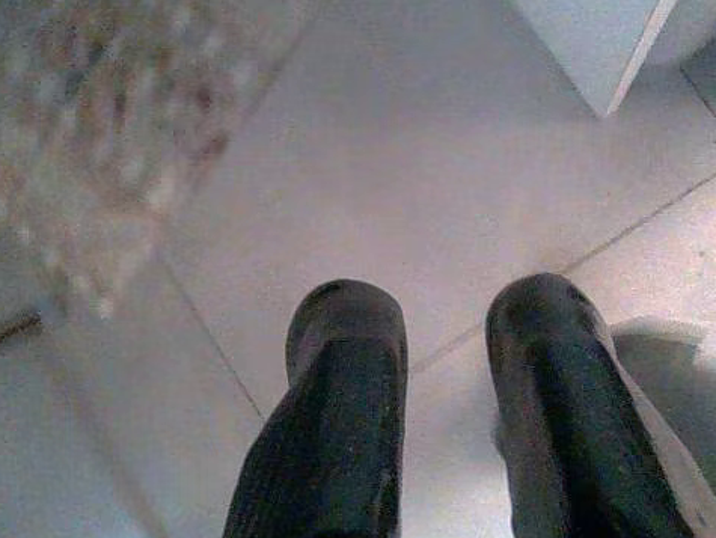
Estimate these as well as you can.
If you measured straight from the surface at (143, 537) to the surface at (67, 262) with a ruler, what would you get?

36.4 cm

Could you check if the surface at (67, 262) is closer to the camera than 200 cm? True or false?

true

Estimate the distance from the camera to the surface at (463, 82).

64.1 cm

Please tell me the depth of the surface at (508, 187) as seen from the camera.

62.8 cm

